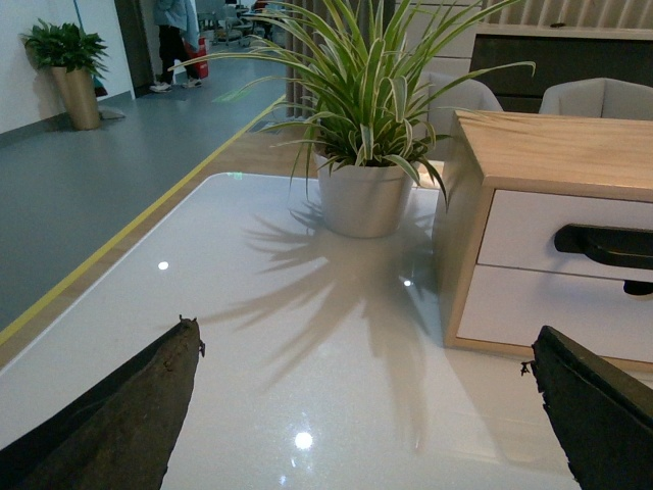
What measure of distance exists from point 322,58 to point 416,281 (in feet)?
1.119

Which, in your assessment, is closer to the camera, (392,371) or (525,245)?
(525,245)

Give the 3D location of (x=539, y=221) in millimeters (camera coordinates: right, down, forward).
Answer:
(192, -27, 365)

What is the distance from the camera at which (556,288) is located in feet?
1.306

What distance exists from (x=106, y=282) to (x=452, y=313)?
459 millimetres

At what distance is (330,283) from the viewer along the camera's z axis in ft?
1.886

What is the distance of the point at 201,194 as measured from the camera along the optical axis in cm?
80.6

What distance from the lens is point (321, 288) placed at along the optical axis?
0.565 metres

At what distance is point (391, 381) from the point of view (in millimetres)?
429

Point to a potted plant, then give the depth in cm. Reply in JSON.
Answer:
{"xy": [362, 195], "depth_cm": 61.6}

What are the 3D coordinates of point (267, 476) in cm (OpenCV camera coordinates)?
(-4.9, 18.9, 34.0)

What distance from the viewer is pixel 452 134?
1.829 feet

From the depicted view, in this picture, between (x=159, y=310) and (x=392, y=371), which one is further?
(x=159, y=310)

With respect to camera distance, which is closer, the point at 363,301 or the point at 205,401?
the point at 205,401

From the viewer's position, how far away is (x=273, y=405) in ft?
1.311

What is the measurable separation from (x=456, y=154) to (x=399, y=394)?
292mm

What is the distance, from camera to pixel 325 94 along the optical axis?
1.873 ft

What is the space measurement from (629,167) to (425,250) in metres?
0.313
